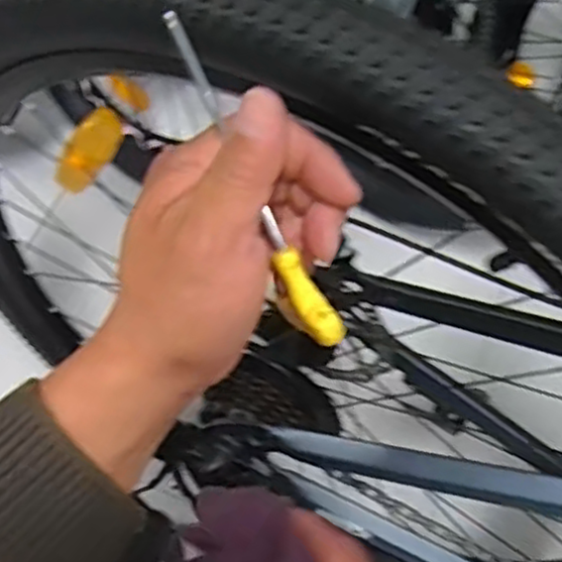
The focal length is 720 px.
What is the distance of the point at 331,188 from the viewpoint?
28.3cm

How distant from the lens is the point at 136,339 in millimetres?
273

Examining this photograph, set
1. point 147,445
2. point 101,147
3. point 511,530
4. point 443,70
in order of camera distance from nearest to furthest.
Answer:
point 147,445 → point 443,70 → point 101,147 → point 511,530

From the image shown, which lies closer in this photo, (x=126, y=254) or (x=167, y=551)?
(x=126, y=254)

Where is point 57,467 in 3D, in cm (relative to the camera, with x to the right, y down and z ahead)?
(-8.3, 6.9, 27.3)

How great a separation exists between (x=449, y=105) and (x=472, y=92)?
0.039ft

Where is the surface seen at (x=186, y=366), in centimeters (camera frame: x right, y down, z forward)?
(-3.6, 3.2, 27.9)

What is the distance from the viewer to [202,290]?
256 millimetres

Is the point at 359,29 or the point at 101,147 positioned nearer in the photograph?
the point at 359,29

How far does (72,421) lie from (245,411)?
9.28 inches

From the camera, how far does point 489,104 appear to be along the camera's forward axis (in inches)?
13.25

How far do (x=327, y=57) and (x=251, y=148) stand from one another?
120mm

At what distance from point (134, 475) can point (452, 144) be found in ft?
0.679

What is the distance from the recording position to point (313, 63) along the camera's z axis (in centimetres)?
35.6

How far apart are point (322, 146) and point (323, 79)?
86mm

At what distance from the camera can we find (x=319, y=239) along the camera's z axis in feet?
0.970

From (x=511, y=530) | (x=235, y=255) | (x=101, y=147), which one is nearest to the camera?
(x=235, y=255)

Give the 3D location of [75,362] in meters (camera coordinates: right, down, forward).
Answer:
(-0.080, 0.032, 0.285)

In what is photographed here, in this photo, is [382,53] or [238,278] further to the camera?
[382,53]

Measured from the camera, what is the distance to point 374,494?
48.4 cm

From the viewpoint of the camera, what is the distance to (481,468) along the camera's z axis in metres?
0.400

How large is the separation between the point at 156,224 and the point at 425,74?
0.163 meters

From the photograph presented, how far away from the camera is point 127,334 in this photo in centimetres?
27.5
